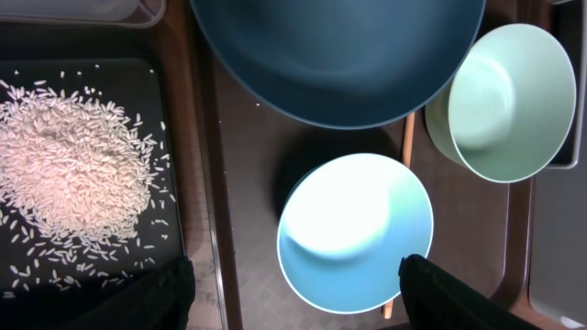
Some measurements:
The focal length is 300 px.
How distant is the mint-green bowl at (500, 115) from the gripper fingertips? Reply in plain English. 271 mm, roughly.
